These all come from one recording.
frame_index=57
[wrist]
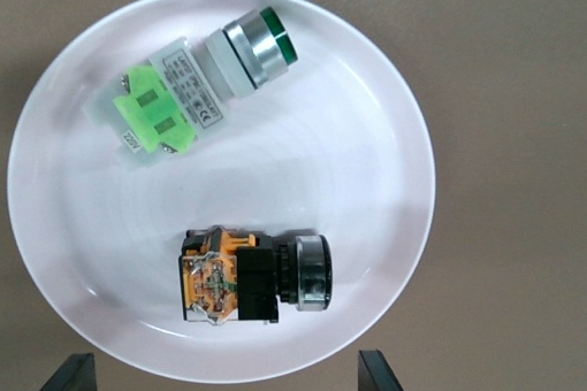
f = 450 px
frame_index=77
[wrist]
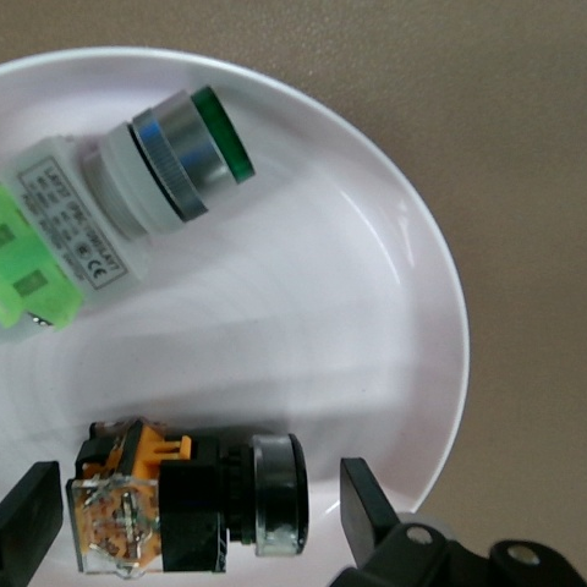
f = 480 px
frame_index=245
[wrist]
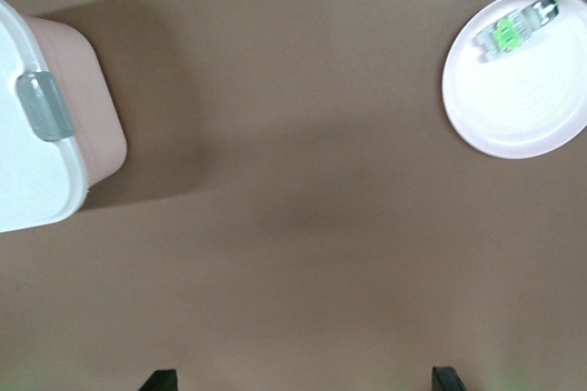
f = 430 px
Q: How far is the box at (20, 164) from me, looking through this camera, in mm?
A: 450
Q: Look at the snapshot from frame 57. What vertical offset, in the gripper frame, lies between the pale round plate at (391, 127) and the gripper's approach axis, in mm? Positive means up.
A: 86
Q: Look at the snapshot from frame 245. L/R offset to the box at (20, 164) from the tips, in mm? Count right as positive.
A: -317
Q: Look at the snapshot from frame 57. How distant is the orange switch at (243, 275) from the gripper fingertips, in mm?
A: 40
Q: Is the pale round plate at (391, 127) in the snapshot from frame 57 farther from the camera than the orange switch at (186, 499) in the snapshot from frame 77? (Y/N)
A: Y
